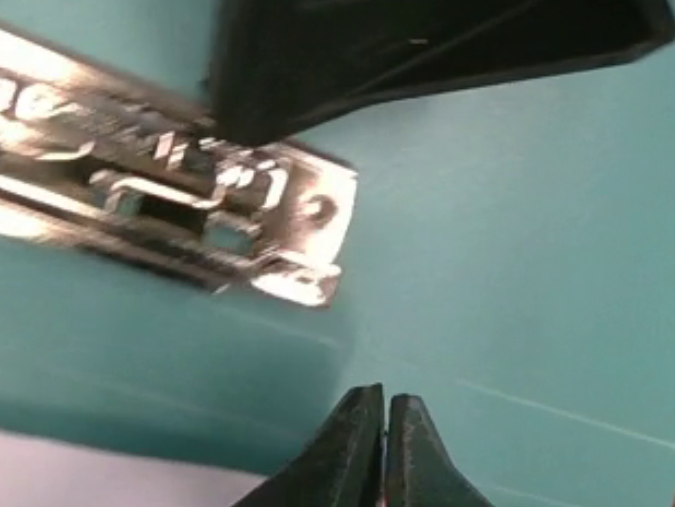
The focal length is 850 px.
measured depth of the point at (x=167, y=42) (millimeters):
162
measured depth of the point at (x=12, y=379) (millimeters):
163
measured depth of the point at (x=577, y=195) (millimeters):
184
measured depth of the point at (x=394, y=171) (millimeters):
175
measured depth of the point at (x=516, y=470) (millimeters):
188
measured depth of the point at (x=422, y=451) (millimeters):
111
